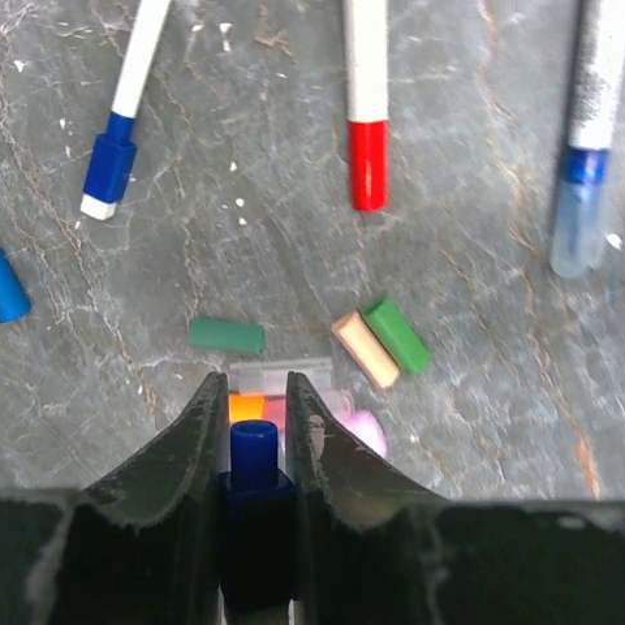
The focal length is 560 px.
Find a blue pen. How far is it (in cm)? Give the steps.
Position in the image: (581, 152)
Opposite edges: (569, 135), (611, 140)
Apparent size = √((611 − 569)² + (140 − 135)²) = 42 px
Physical size ≈ 1.2 cm
Distance from the camera = focal length × physical size / apparent size = 560 × 1.2 / 42 = 16.0 cm
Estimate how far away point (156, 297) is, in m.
0.241
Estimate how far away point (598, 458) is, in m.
0.222
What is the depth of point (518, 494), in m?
0.236
